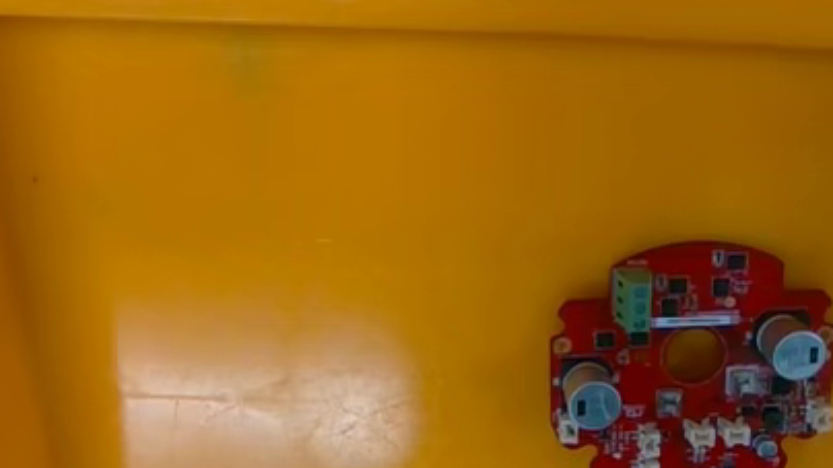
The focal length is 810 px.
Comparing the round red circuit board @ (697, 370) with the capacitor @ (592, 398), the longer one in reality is the round red circuit board.
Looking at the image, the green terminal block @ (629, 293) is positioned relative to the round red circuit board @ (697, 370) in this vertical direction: up.
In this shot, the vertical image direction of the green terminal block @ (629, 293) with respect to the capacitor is up.
